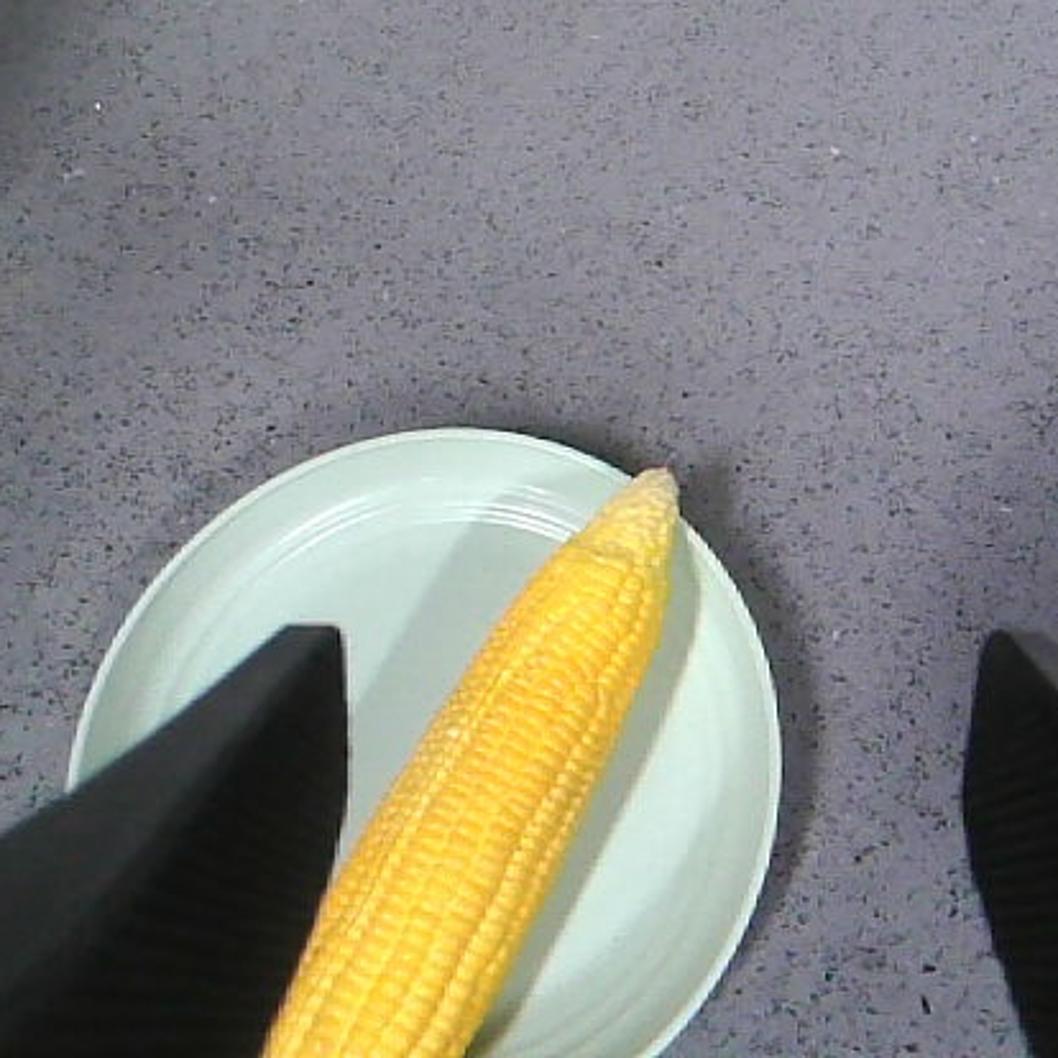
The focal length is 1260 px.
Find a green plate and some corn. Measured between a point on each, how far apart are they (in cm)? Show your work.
Green plate: at (402, 540), depth ≈ 39.7 cm
Corn: at (425, 916), depth ≈ 30.9 cm
Difference across the image ≈ 8.5 cm
Depth difference = 39.7 - 30.9 = 8.8 cm
Distance = √(difference across the image² + depth difference²) = √(8.5² + 8.8²) = 12.2 cm
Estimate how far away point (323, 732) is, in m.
0.107
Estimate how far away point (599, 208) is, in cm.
46.8
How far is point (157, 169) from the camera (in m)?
0.483
